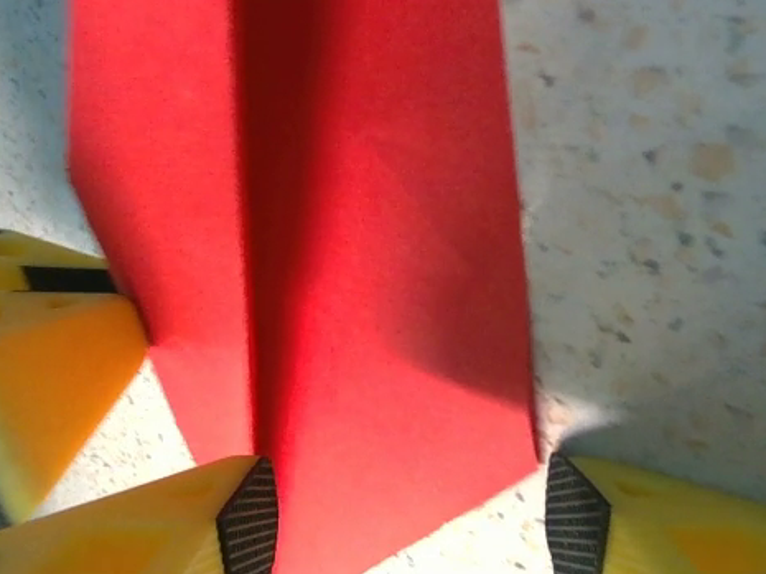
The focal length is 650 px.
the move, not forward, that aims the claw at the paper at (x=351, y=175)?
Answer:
0.9 cm left / 3.9 cm up
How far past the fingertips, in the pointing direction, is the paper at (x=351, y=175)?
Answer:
2.3 cm
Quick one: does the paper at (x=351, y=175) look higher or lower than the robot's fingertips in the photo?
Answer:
higher
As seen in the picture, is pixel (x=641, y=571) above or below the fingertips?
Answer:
below
